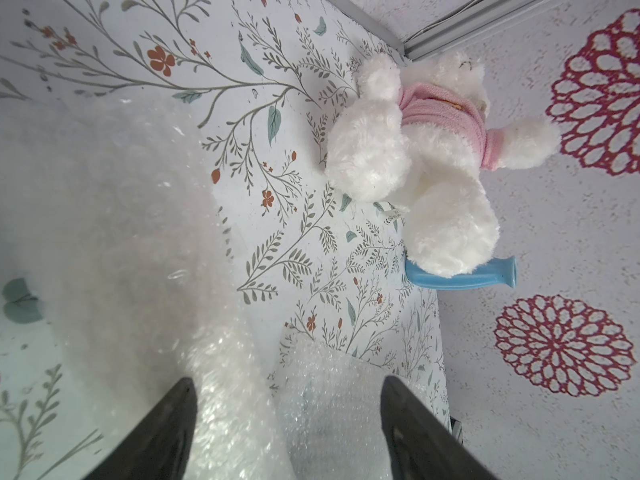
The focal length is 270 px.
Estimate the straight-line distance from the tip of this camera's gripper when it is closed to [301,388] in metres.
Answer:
0.145

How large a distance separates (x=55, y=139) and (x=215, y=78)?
0.100 m

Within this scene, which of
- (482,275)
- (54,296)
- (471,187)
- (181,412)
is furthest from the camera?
(482,275)

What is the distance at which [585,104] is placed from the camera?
44.3cm

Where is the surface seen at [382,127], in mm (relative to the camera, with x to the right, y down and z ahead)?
(49, -85, 222)

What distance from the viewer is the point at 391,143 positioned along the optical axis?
8.91 inches

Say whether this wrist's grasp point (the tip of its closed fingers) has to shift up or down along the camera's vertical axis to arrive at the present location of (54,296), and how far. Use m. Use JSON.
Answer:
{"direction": "up", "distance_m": 0.026}

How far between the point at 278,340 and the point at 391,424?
130 millimetres

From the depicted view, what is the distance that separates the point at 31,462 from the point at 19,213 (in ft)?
0.319

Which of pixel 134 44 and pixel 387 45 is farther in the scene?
pixel 387 45

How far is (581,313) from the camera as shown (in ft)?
1.617

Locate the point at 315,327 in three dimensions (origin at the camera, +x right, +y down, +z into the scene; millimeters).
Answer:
(-5, 73, 242)

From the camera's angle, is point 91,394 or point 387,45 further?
point 387,45

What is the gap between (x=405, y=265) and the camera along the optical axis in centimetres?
40.6

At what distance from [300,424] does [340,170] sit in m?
0.201

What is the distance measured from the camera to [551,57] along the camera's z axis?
17.86 inches

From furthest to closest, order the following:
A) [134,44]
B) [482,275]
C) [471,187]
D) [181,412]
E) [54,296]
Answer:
1. [482,275]
2. [471,187]
3. [134,44]
4. [54,296]
5. [181,412]

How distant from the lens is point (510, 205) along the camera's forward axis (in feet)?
1.705

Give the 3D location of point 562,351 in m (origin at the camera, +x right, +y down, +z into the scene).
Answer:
(0.420, 0.183, 0.519)

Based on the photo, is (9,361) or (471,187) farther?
(471,187)

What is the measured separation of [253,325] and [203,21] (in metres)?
0.194

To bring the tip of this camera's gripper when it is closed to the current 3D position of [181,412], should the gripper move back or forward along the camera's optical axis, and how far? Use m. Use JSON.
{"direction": "back", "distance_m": 0.017}

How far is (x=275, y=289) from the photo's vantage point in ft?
0.680

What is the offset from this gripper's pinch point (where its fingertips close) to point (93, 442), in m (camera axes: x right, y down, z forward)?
(-0.095, 0.039, 0.019)

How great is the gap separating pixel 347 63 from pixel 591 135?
1.301ft

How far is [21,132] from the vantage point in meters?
0.099

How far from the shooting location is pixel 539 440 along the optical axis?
0.566 metres
